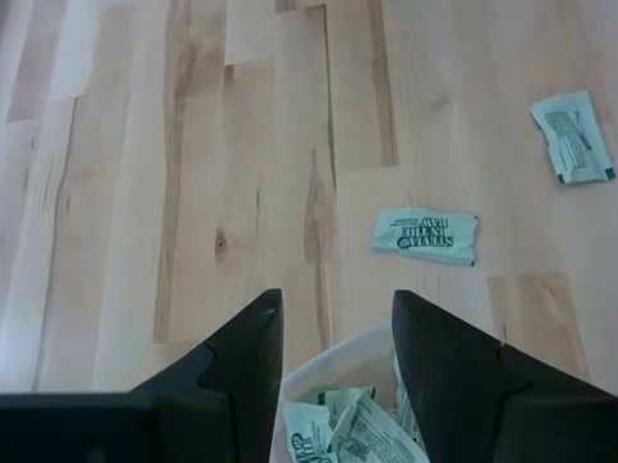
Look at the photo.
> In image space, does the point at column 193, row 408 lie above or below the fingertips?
below
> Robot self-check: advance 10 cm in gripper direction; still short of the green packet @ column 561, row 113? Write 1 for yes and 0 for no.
1
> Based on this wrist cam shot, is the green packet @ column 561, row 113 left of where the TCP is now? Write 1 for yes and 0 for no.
0
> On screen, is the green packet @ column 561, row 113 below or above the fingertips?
above
